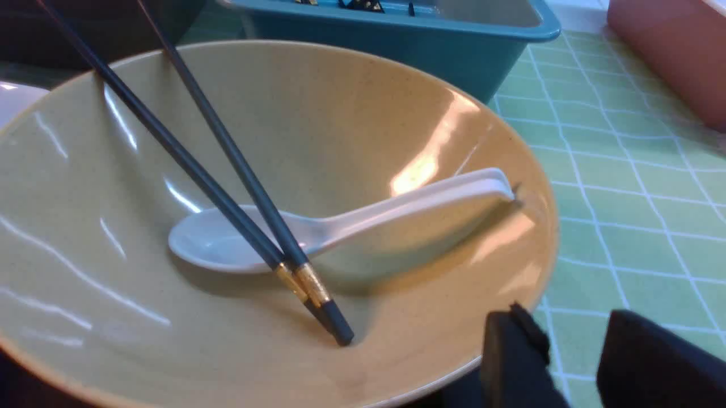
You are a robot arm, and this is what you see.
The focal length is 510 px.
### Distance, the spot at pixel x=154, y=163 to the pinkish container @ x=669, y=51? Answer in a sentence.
Measured point to point, the spot at pixel x=154, y=163 and the pinkish container @ x=669, y=51 are 47.6 centimeters apart.

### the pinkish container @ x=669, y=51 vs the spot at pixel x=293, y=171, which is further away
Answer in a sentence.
Between the spot at pixel x=293, y=171 and the pinkish container @ x=669, y=51, the one that lies farther from the camera is the pinkish container @ x=669, y=51.

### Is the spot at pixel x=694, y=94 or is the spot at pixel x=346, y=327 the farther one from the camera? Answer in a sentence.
Between the spot at pixel x=346, y=327 and the spot at pixel x=694, y=94, the one that lies farther from the camera is the spot at pixel x=694, y=94.

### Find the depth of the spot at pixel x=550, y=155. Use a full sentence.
The camera's distance to the spot at pixel x=550, y=155 comes out to 39.1 centimeters.

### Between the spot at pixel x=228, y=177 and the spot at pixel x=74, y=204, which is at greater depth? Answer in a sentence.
Of the pair the spot at pixel x=228, y=177 and the spot at pixel x=74, y=204, the one farther out is the spot at pixel x=228, y=177.

